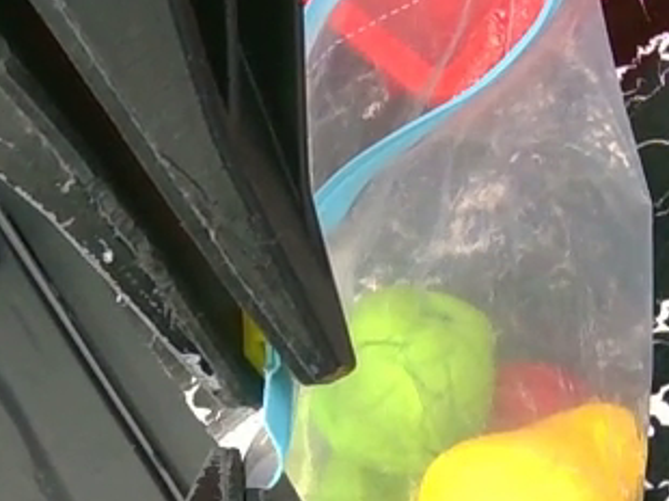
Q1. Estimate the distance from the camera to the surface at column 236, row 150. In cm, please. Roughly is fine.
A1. about 10 cm

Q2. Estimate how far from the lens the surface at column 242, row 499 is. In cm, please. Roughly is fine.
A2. about 11 cm

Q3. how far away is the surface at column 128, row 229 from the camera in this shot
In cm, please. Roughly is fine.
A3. about 10 cm

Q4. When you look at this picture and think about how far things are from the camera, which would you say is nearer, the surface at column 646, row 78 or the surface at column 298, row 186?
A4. the surface at column 298, row 186

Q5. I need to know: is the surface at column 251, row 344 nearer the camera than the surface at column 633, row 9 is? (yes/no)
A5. yes

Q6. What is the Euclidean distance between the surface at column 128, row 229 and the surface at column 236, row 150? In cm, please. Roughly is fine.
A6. about 2 cm

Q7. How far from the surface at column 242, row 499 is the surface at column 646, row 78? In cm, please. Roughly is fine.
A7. about 39 cm

